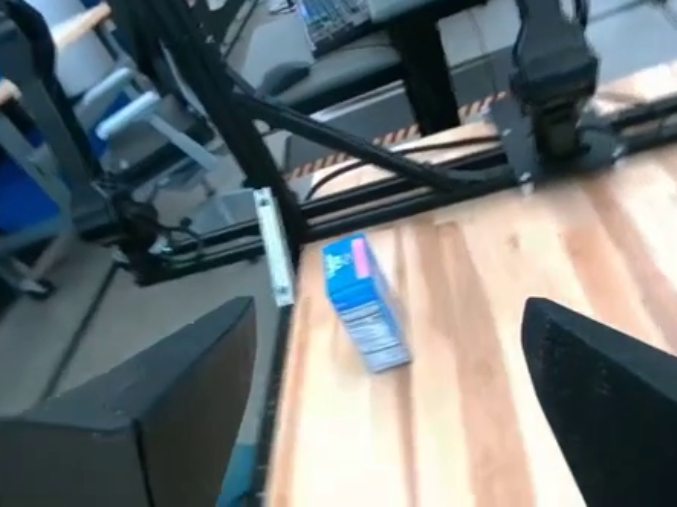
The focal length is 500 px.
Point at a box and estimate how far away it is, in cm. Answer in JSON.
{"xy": [359, 293], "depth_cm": 43.3}
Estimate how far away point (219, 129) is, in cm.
58.7
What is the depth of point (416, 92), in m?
0.994
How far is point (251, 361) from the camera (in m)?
0.103
